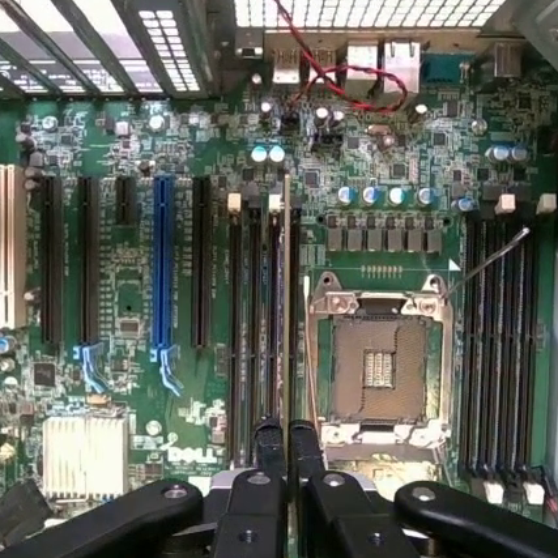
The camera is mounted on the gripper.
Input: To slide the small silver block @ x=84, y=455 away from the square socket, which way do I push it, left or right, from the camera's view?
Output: Left.
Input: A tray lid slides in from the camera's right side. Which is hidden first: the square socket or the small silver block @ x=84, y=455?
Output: The square socket.
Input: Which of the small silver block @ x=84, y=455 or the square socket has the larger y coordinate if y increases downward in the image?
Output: The small silver block.
